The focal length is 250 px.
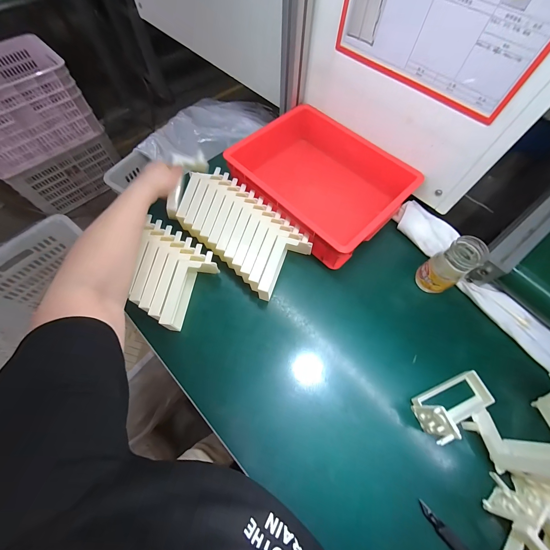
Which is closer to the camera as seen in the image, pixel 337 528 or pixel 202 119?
pixel 337 528

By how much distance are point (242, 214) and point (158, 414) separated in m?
0.600

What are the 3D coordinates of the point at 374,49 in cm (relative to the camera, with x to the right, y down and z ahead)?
(17.4, -39.4, 43.9)

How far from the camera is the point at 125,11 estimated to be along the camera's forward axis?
1.454 meters

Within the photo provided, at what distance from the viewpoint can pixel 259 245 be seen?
0.481 metres

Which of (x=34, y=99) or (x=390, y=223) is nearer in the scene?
(x=390, y=223)

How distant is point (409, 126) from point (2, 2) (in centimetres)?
185.2

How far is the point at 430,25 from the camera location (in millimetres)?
369

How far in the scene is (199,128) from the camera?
3.004 feet

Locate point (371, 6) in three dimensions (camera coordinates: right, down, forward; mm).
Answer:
(156, -432, 402)

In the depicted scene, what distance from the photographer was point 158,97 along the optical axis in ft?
5.836

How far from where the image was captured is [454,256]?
1.341 ft

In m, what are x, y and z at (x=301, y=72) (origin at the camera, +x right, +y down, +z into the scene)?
(0.059, -0.443, 0.548)

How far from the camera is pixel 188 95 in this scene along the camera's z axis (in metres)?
1.878

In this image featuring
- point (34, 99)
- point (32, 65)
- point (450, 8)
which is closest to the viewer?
point (450, 8)

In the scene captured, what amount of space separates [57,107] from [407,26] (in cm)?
146.8

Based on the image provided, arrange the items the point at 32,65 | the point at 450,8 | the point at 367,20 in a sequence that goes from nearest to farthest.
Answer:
the point at 450,8
the point at 367,20
the point at 32,65

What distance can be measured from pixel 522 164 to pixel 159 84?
2389mm

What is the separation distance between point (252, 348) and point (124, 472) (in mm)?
272

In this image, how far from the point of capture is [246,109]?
91.4 cm

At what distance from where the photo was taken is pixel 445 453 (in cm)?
38.8

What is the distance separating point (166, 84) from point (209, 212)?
6.023ft
